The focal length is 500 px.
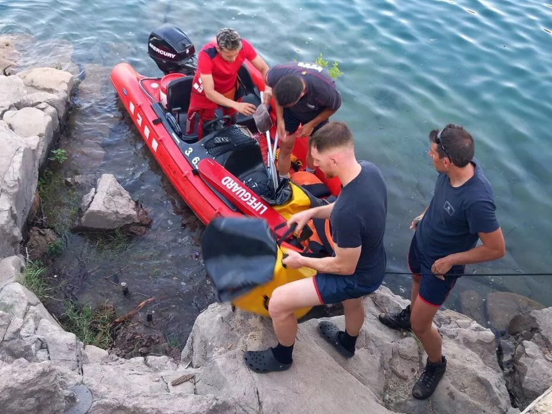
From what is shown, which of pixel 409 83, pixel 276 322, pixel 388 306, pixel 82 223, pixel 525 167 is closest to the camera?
pixel 276 322

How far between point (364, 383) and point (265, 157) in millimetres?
2978

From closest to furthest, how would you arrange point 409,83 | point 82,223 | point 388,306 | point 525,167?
point 388,306
point 82,223
point 525,167
point 409,83

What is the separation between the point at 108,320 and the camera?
4.73 meters

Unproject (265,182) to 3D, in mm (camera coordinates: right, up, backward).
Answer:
(-113, 259, -5323)

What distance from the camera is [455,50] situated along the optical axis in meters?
8.97

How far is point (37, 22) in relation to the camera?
9.88 m

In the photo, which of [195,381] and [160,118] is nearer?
[195,381]

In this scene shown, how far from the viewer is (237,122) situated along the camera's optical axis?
6.25m

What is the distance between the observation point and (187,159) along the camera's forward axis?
19.4 ft

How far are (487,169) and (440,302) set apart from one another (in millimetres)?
4058

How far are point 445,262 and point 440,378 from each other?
3.40 feet

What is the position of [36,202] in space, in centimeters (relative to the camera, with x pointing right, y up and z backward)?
(-278, 6, -580)

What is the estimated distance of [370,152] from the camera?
280 inches

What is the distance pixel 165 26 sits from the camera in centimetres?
688

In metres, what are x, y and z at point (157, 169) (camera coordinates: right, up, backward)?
(-1.62, 0.51, -6.84)

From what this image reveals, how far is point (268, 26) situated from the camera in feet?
31.7

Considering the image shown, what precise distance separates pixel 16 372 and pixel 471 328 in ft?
12.2

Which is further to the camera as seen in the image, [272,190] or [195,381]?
[272,190]

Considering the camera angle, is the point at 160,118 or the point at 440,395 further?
the point at 160,118

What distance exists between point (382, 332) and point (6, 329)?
2.80 m

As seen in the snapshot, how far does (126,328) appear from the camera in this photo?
467cm

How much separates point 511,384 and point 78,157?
577cm
